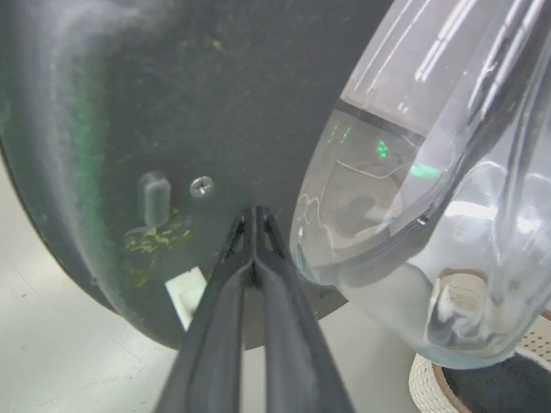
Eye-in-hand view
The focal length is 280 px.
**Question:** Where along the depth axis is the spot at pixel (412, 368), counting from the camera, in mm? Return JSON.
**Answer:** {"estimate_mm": 509}

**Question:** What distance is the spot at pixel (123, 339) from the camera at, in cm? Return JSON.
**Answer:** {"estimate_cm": 54.6}

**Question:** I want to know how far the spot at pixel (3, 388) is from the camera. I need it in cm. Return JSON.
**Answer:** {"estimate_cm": 44.2}

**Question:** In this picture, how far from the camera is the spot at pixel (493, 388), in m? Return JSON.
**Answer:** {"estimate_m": 0.423}

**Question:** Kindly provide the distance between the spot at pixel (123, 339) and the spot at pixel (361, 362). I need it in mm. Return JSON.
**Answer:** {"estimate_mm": 470}

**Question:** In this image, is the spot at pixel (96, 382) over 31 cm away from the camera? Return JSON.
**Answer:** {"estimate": true}

